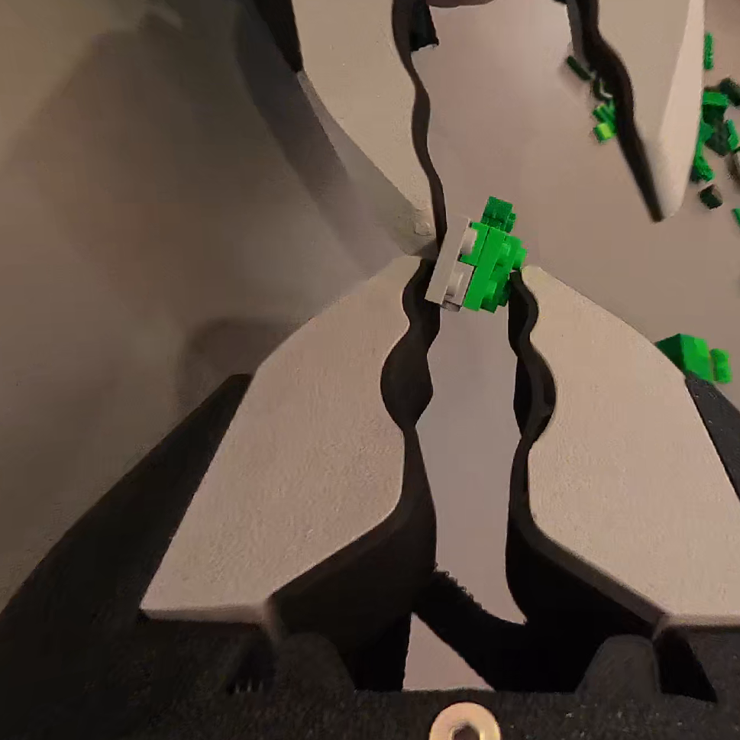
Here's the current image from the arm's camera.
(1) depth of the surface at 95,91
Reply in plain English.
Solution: The distance between the lens and the surface at 95,91 is 19 centimetres.
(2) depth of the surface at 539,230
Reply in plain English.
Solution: The distance between the lens and the surface at 539,230 is 25 centimetres.
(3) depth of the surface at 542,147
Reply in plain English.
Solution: The distance between the lens and the surface at 542,147 is 26 centimetres.
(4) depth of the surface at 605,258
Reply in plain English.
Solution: The distance between the lens and the surface at 605,258 is 26 centimetres.
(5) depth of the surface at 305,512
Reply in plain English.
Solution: The distance between the lens and the surface at 305,512 is 8 centimetres.
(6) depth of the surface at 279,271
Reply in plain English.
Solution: The distance between the lens and the surface at 279,271 is 20 centimetres.
